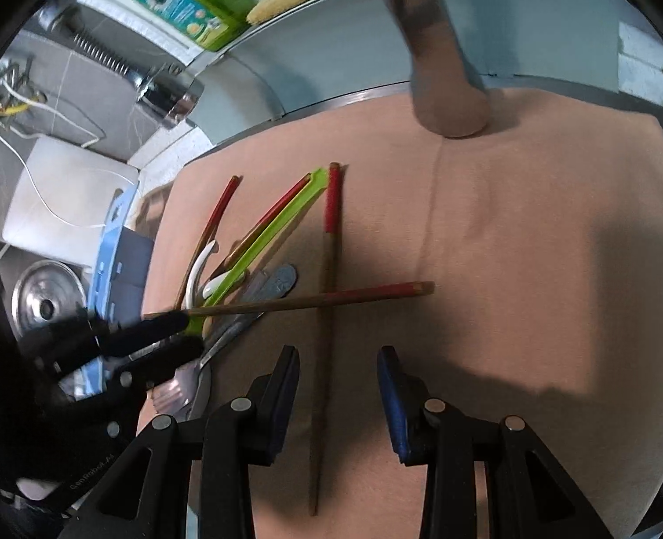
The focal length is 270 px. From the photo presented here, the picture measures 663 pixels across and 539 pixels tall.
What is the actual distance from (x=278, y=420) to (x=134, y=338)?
0.105 meters

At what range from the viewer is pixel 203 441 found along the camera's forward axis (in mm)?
58

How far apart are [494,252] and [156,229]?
442 millimetres

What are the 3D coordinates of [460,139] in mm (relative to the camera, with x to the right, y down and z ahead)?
(74, -76, 132)

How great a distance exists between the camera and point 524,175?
10.9cm

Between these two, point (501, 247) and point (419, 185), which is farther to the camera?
point (419, 185)

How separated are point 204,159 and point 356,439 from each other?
0.332 metres

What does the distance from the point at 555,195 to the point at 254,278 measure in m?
0.191

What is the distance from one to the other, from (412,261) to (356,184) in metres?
0.061

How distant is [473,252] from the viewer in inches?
4.59

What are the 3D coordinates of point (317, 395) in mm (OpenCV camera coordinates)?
(-8, 69, 139)

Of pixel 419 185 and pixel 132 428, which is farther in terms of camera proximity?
pixel 419 185

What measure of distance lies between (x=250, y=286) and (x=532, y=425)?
18.6 centimetres

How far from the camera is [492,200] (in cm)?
11.7

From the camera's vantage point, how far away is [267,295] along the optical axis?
0.171 meters

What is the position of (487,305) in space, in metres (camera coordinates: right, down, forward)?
(0.071, 0.016, 0.108)

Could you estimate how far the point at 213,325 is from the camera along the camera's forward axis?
0.183 m

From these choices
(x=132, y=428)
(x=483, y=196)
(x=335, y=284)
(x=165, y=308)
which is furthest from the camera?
(x=165, y=308)

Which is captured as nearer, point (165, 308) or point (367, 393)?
point (367, 393)

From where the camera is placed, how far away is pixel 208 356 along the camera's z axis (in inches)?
7.02

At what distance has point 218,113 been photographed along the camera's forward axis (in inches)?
10.96

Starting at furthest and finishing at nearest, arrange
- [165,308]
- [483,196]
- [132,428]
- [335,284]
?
[165,308] > [335,284] > [483,196] > [132,428]

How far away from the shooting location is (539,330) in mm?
92
